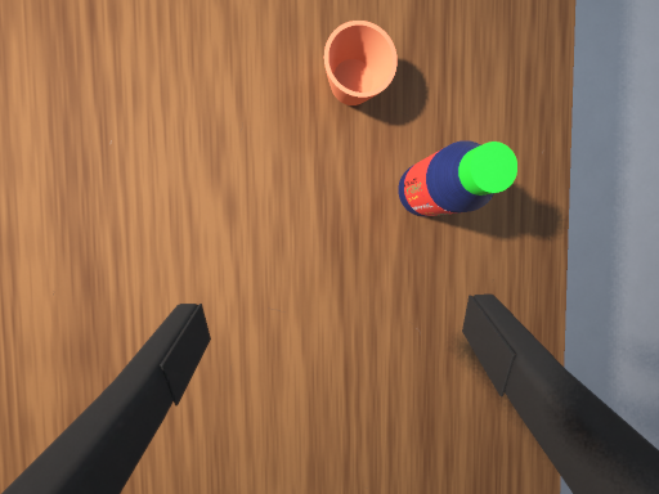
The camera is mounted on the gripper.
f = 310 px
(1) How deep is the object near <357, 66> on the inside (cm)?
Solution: 3 cm
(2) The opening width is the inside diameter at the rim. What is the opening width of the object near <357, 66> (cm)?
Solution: 5 cm
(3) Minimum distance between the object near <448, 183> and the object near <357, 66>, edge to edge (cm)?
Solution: 6 cm
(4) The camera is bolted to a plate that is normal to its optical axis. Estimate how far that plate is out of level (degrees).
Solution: 7°
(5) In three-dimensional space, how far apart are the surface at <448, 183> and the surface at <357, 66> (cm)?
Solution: 14 cm
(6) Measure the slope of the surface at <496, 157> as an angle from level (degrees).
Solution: 0°
